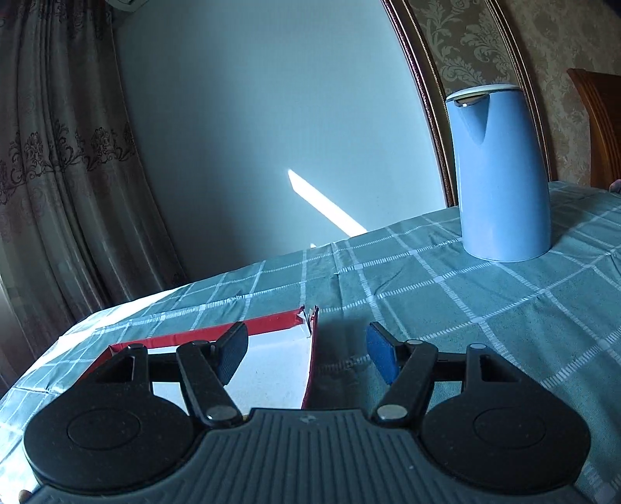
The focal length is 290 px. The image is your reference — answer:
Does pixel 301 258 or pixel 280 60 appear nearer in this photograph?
pixel 301 258

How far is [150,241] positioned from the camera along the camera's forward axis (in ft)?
4.032

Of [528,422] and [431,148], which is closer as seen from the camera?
[528,422]

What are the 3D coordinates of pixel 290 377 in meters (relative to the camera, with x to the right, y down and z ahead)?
(-0.015, 0.113, 0.257)

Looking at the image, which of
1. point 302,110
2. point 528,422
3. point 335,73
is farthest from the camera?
point 302,110

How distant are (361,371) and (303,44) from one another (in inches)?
42.59

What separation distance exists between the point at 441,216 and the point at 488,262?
0.248 meters

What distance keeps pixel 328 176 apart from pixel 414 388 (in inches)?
39.84

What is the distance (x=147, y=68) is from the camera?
40.09 inches

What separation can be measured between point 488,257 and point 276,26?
1.091m

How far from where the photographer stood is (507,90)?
245 millimetres

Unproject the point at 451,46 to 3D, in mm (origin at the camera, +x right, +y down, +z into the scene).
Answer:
(452, -663, 646)

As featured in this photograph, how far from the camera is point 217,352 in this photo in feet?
0.319

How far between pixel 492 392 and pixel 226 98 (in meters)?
1.224

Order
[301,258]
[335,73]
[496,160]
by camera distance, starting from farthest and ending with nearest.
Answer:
[335,73] → [301,258] → [496,160]

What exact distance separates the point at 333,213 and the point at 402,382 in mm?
1025

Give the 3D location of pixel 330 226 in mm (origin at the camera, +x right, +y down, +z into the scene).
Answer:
(87, -120, 1095)

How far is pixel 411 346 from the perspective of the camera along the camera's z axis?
0.093 meters

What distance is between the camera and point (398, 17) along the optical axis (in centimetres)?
64.5

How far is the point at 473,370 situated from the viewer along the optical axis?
69mm

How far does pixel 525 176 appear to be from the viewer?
272 mm

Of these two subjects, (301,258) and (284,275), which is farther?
(301,258)

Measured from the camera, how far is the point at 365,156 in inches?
37.57
